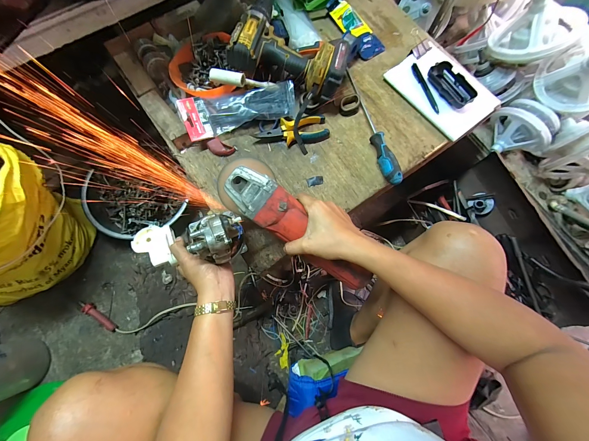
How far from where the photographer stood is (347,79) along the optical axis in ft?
1.87

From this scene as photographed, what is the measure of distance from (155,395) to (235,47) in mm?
550

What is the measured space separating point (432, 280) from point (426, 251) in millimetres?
77

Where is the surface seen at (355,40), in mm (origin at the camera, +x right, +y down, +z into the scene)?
(129, -382, 537)

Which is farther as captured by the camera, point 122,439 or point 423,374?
point 423,374

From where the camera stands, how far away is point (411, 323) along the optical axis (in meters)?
0.37

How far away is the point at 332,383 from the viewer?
0.50 metres

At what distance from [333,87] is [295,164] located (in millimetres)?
161

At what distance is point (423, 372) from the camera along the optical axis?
0.37 metres

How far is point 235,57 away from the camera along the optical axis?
459 millimetres

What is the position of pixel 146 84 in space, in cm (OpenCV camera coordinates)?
(-30.0, -27.7, 51.4)

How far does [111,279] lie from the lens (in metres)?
0.77

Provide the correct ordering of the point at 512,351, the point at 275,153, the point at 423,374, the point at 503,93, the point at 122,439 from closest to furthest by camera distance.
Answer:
the point at 512,351 → the point at 122,439 → the point at 423,374 → the point at 275,153 → the point at 503,93

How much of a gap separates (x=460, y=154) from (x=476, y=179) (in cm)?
8.7

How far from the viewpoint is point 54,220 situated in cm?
62.7

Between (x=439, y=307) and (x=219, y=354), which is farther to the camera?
(x=219, y=354)

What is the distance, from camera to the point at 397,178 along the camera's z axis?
478 mm

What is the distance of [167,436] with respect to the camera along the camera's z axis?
11.43 inches

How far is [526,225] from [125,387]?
880 millimetres

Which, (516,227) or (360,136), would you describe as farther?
(516,227)

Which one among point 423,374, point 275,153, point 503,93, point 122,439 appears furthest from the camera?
point 503,93

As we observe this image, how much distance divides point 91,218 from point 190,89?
0.49 metres

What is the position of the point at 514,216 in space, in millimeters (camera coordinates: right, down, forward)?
(578, -10, 667)
